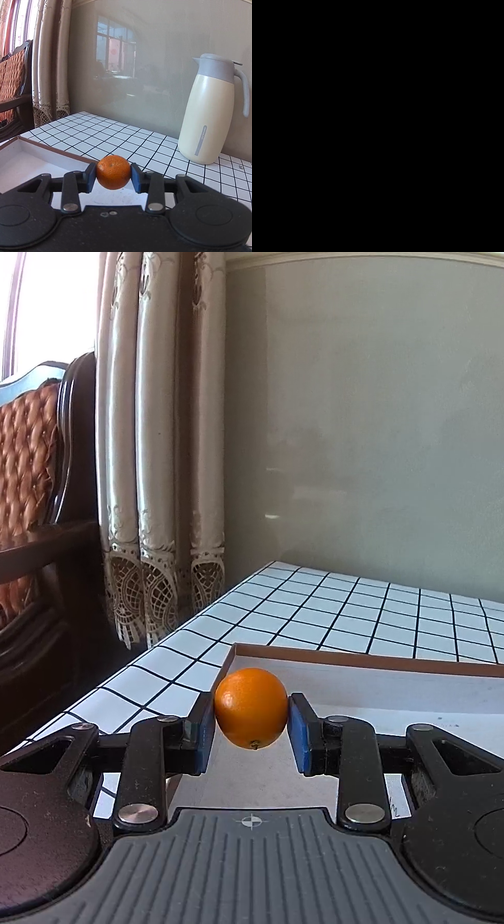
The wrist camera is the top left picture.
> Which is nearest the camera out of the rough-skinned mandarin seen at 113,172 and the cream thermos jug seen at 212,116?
rough-skinned mandarin
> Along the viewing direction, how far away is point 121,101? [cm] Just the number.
55.6
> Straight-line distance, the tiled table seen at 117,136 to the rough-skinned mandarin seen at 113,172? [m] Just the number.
0.325
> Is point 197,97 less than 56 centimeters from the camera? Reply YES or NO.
YES
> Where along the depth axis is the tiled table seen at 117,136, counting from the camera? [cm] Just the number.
44.6
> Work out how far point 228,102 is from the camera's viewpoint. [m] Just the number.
0.275
